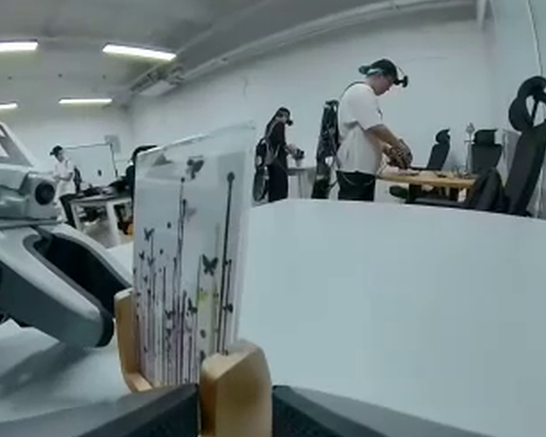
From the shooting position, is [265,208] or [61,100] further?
[61,100]

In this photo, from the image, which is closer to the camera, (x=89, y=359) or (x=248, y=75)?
(x=89, y=359)

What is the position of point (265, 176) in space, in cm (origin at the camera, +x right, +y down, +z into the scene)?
(-9.9, -60.8, 392.3)

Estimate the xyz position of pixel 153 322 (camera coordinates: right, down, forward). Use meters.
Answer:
(-0.059, 0.051, 0.119)

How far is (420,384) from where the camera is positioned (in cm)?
14.6

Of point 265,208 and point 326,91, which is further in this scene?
point 326,91

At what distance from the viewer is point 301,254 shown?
412 millimetres

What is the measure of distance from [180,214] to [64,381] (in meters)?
0.18

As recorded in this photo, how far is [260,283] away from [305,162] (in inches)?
176.06

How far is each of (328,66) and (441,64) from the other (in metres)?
1.72

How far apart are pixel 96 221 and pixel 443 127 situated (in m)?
6.29

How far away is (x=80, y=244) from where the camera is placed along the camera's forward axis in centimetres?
18.0

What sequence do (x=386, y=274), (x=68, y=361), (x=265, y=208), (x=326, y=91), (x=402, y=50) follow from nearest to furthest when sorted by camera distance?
(x=68, y=361), (x=386, y=274), (x=265, y=208), (x=402, y=50), (x=326, y=91)

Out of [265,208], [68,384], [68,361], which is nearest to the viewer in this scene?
[68,384]

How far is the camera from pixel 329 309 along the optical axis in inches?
9.83

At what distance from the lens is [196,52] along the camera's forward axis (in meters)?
4.96

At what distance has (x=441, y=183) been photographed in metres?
1.52

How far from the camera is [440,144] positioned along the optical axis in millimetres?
3381

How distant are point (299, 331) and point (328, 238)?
287mm

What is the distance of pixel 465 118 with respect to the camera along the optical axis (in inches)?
129.92

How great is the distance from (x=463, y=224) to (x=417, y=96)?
3962 mm

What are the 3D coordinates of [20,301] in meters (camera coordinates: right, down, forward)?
(-0.139, 0.041, 0.105)

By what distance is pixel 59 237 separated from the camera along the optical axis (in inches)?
6.74
